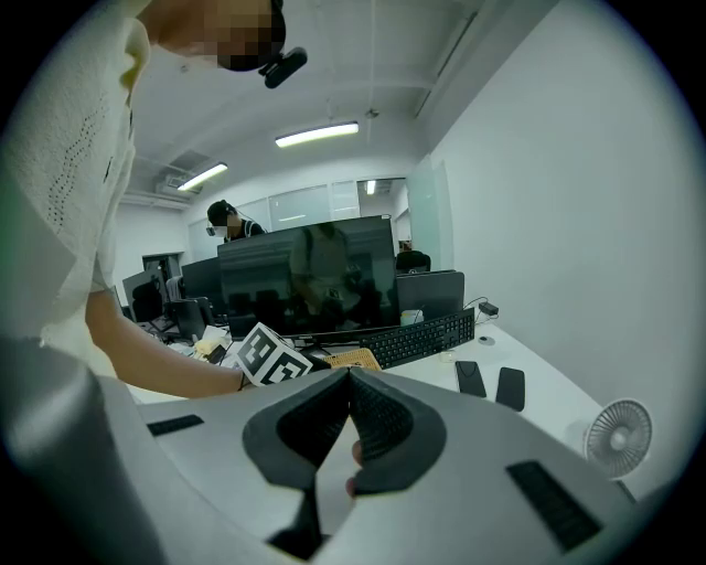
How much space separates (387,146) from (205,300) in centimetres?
335.4

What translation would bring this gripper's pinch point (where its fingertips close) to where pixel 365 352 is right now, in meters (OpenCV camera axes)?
(0.043, 0.131, 0.323)

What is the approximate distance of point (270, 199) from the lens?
2.661m

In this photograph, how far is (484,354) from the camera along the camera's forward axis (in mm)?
441

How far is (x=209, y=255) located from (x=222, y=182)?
60.78 inches

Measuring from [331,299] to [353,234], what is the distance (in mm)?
208

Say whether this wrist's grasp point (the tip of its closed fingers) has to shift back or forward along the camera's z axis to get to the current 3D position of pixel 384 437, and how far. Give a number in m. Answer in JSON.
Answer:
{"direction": "back", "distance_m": 0.043}

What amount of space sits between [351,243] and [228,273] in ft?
1.452

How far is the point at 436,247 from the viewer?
7.504 feet

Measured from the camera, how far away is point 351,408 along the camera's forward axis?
3.64 inches

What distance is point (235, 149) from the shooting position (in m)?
2.344

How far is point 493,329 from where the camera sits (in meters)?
0.564

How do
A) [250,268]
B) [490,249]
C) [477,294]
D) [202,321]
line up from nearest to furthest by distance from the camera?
1. [250,268]
2. [202,321]
3. [490,249]
4. [477,294]

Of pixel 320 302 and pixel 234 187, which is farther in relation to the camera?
pixel 234 187

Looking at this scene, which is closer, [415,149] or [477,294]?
[477,294]

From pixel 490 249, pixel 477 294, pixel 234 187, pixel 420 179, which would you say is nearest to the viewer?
pixel 490 249

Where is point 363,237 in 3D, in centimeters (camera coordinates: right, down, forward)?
(3.3, -14.0, 48.5)

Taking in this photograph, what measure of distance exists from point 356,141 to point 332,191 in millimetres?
1024

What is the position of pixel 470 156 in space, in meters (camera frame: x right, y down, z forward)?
(1.233, -1.341, 1.258)

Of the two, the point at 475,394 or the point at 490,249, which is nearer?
the point at 475,394

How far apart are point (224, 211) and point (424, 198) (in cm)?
257.2

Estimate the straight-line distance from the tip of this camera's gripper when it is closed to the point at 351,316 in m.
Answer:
0.404

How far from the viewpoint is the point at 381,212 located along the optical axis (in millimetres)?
2945

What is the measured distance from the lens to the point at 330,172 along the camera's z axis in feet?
8.363

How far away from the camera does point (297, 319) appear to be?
20.33 inches

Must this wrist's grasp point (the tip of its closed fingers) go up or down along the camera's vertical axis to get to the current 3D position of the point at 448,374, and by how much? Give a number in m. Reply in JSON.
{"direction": "down", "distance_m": 0.207}

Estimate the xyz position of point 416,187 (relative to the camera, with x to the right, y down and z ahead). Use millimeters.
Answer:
(1058, -1610, 2415)
